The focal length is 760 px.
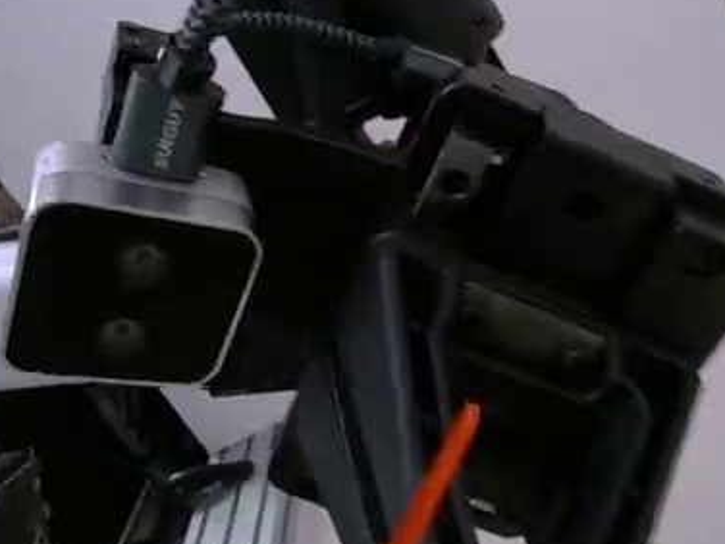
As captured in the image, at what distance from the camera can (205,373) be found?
0.535ft

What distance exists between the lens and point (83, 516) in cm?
227.0

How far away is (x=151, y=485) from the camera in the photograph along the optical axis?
8.180ft

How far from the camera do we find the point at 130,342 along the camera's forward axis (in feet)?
0.504

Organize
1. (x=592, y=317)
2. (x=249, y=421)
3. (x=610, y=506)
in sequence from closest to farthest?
(x=610, y=506)
(x=592, y=317)
(x=249, y=421)

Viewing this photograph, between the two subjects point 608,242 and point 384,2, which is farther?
point 384,2

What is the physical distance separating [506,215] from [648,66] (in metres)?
0.718

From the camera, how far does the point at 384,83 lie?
0.639 feet

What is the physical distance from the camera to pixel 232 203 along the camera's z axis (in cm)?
14.8

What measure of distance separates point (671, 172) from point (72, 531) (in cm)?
236.8

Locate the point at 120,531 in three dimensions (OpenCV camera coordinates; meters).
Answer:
(-0.724, 0.776, 2.382)

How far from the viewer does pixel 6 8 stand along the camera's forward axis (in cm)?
75.2

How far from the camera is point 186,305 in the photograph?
5.96 inches

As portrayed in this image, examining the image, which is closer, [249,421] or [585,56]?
[585,56]

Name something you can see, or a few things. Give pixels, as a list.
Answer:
- tie (413, 523)

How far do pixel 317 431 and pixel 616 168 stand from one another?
7.4 centimetres

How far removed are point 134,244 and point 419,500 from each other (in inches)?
2.77

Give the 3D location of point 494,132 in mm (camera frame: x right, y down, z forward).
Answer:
(25, -26, 140)
